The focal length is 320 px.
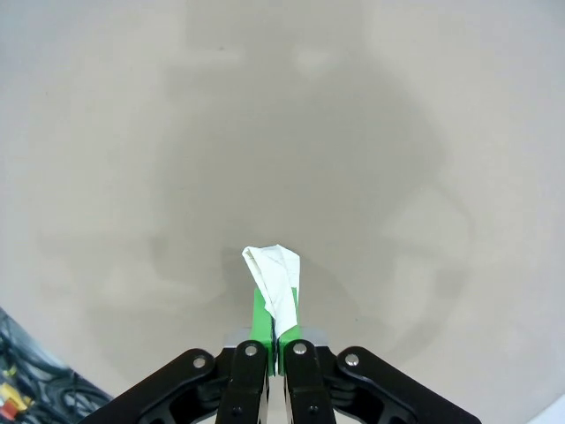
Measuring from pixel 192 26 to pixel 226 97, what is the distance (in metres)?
0.04

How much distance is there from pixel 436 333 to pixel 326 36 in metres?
0.18

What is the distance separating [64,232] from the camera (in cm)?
16.4

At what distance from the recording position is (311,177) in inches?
5.76

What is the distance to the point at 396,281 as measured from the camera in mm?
168

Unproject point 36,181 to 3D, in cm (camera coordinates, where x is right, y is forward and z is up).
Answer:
(-14.8, 15.1, 2.3)

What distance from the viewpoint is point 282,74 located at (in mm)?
127

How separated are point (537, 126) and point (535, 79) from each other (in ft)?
0.08

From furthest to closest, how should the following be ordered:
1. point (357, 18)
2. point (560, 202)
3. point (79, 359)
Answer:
point (79, 359), point (560, 202), point (357, 18)

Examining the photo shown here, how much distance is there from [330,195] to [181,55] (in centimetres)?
9.5

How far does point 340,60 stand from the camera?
12.4 centimetres

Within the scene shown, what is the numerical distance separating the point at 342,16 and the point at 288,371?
0.449ft

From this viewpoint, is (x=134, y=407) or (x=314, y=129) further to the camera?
(x=314, y=129)

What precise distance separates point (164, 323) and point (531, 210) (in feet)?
0.77

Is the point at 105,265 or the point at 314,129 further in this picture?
the point at 105,265

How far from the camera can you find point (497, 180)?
141 mm

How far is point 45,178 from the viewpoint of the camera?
0.15 metres

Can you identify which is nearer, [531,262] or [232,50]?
[232,50]

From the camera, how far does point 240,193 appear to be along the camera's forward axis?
151 mm

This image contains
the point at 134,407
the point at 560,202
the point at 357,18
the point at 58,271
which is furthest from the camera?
the point at 58,271

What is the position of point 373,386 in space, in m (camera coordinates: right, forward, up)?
(0.027, 0.082, -0.049)

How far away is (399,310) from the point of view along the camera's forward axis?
176 millimetres

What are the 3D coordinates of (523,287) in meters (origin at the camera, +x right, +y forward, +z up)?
(0.162, 0.169, -0.046)
